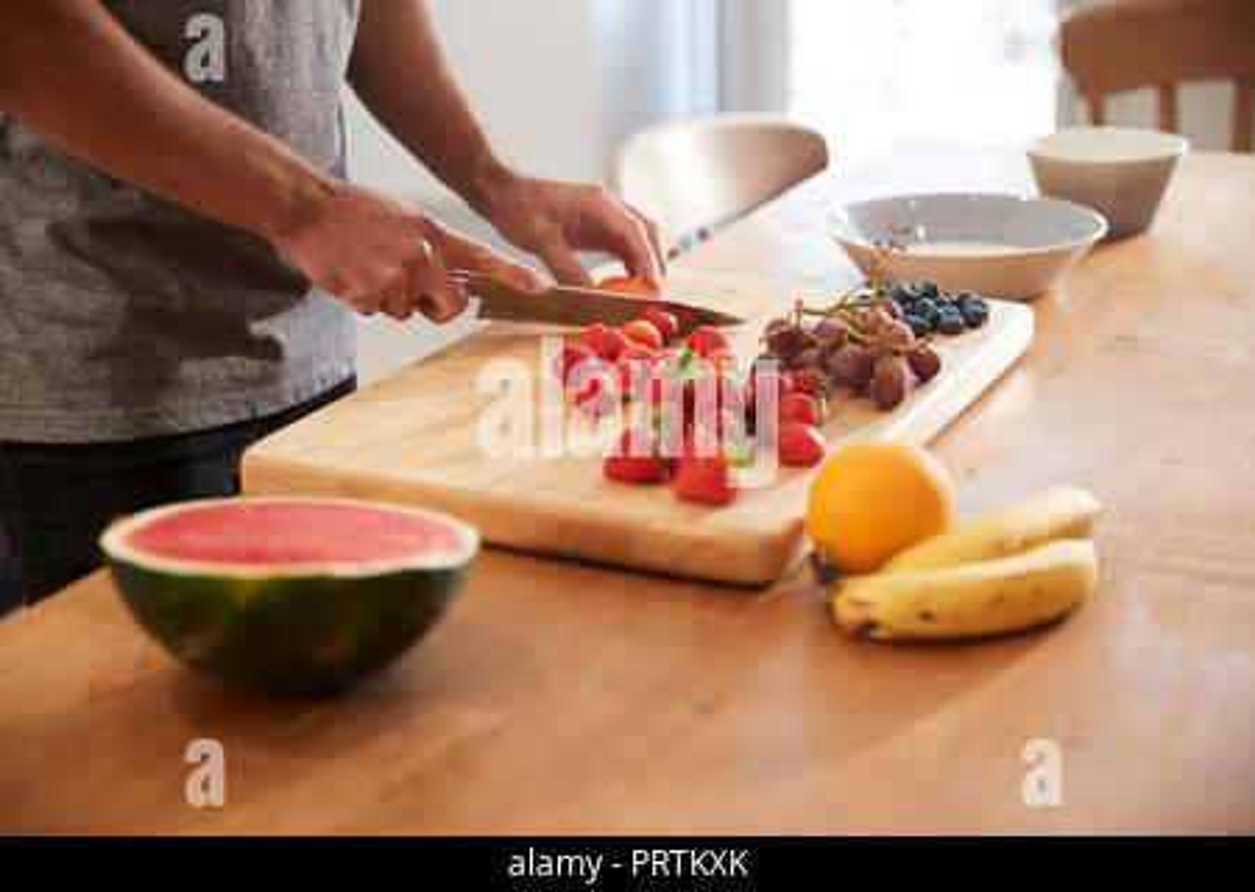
The camera is separated from the grape bunch at (854, 347) by 1.58 m.
Between the orange fruit and the white ceramic bowl at (971, 241), the one more in the foreground is the orange fruit.
A grasp on the orange fruit requires a jaw opening of about 0.08 m.
Judging from the image, the halved watermelon is about 0.17 m long.
The real-world length of the white ceramic bowl at (971, 241) comes to approximately 0.23 m.
